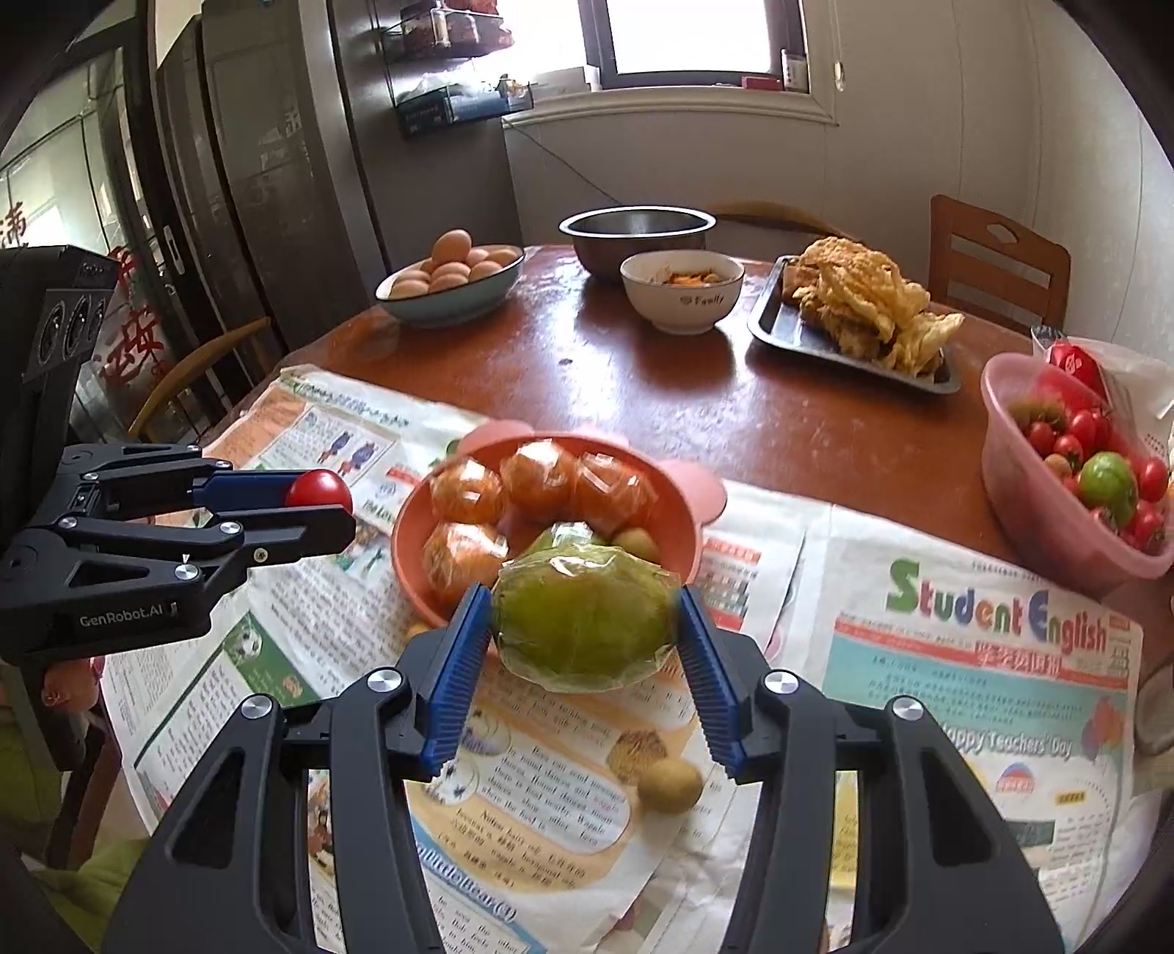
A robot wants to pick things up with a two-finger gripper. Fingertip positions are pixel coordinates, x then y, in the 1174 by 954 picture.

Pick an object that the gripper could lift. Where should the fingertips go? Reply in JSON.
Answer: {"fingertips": [[621, 760], [718, 814]]}

